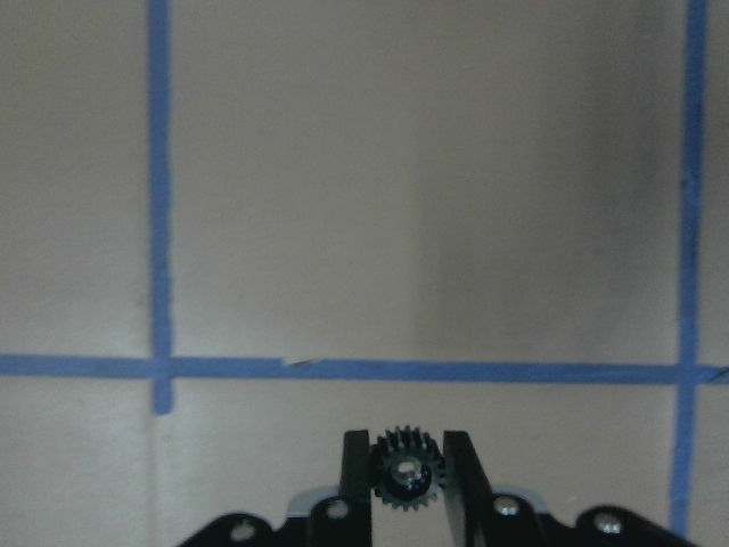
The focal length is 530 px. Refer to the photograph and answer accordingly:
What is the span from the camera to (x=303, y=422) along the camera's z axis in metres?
0.245

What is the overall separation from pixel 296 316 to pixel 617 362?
0.152m

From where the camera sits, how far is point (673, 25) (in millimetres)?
241

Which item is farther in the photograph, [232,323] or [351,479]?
[232,323]

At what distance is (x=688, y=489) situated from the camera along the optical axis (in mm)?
255

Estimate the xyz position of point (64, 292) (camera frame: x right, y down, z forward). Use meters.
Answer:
(-0.135, 0.008, 0.237)

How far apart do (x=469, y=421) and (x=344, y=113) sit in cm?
15.3

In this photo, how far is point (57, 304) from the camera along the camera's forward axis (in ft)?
0.777

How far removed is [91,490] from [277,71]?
0.685ft

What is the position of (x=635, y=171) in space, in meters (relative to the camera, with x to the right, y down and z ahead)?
(0.124, -0.047, 0.244)

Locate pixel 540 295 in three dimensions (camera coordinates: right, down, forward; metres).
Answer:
(0.081, 0.010, 0.246)

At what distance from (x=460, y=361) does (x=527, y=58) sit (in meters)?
0.141

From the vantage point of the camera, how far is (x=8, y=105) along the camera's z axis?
0.230 meters

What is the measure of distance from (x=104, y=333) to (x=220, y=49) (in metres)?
0.137

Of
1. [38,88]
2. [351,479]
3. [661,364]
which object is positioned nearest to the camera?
[351,479]

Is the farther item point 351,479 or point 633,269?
point 633,269

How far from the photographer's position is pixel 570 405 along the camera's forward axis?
25.0 centimetres

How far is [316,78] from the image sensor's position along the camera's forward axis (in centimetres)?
23.5

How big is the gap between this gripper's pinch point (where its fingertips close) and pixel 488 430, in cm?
10.1

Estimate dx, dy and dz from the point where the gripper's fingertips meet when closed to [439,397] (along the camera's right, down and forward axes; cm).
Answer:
(2.2, 0.0, 8.7)

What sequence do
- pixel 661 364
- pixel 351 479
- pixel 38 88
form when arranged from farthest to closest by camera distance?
pixel 661 364
pixel 38 88
pixel 351 479

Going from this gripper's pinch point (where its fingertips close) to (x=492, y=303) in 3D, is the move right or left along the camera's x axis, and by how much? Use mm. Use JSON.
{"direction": "right", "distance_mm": 46}

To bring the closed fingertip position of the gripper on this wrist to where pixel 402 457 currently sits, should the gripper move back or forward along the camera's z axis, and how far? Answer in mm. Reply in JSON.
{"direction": "back", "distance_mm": 20}

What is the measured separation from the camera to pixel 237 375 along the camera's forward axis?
0.242 metres

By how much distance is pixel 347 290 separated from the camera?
9.53 inches

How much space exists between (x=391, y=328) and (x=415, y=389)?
0.100 ft
